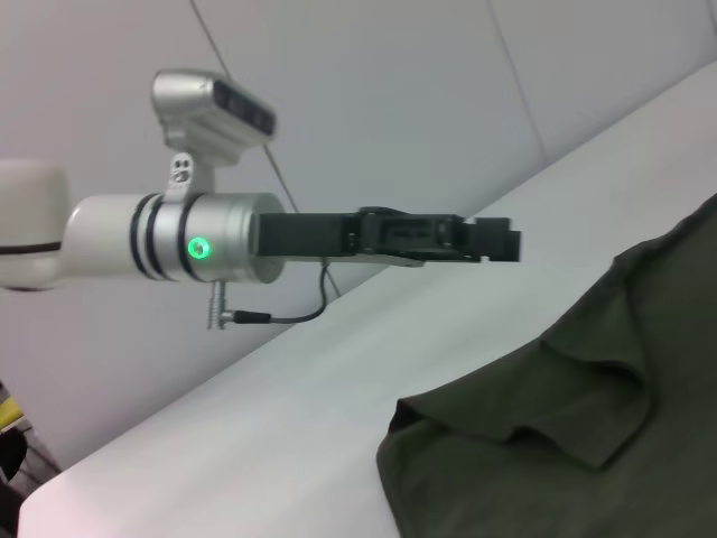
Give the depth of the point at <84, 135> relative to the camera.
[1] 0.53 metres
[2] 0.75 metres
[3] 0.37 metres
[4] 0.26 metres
[2] 0.75 metres
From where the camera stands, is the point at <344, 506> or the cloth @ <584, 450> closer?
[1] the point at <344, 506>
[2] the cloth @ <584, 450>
[2] the cloth @ <584, 450>
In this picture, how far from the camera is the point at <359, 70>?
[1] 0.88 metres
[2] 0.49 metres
[1] 0.88 metres
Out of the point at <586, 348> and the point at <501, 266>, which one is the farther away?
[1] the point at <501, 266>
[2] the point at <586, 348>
[1] the point at <501, 266>
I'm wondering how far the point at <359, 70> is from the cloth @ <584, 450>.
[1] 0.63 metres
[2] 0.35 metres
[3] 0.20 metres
[1] 0.63 metres
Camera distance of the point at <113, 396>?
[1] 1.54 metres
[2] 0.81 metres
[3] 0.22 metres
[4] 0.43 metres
[2] 0.81 metres
